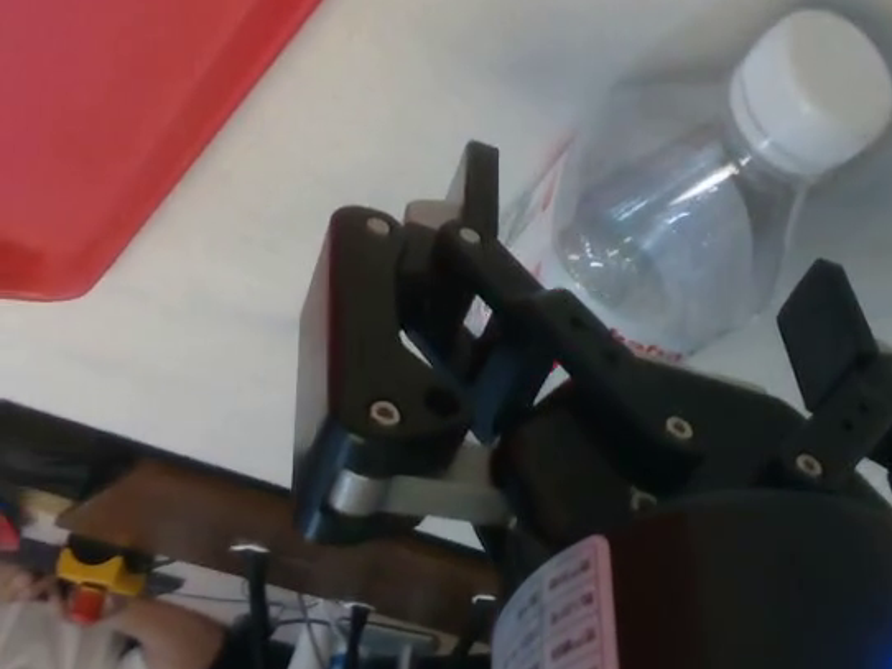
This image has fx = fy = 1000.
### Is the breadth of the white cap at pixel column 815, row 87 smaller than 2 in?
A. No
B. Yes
B

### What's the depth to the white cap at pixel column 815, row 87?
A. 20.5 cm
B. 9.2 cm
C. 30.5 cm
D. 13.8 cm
A

